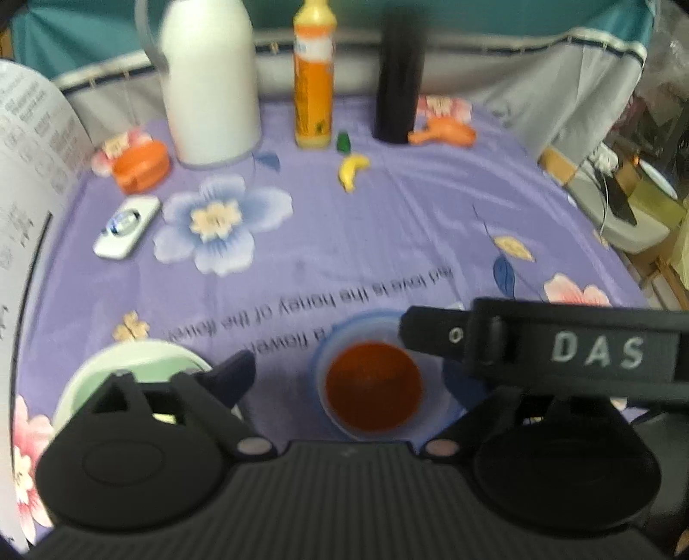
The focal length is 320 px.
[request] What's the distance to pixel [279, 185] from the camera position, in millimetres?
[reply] 386 mm
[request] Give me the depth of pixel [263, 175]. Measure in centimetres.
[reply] 39.9 cm
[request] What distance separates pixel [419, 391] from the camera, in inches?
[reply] 7.7 in
